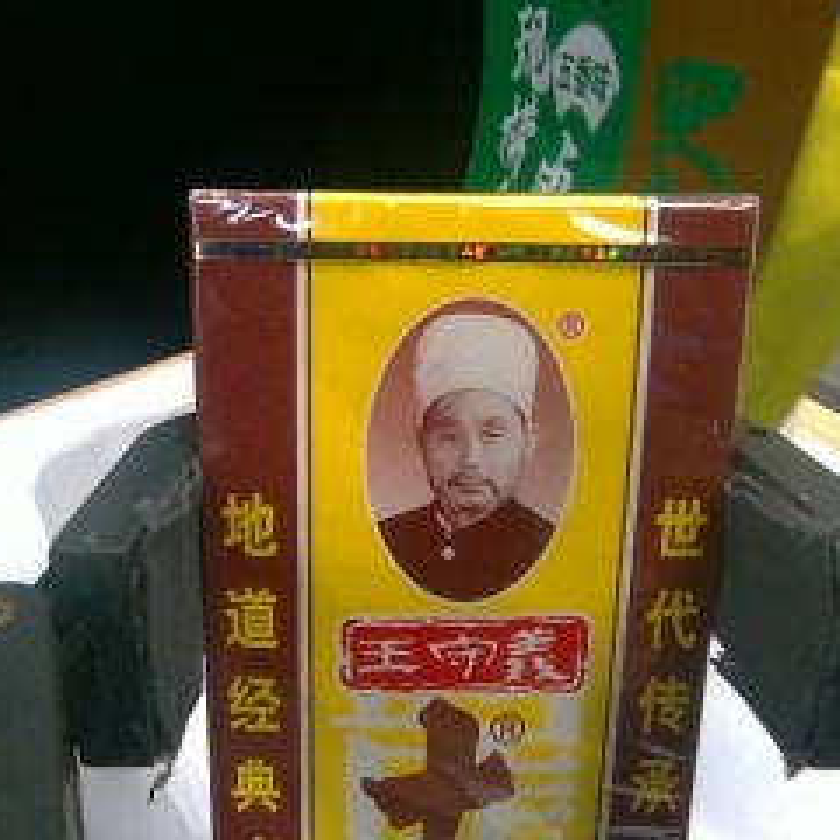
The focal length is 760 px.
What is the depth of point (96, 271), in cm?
120.9
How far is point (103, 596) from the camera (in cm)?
6.7
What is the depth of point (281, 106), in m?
1.244
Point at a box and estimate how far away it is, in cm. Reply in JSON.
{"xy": [470, 348], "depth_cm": 8.0}
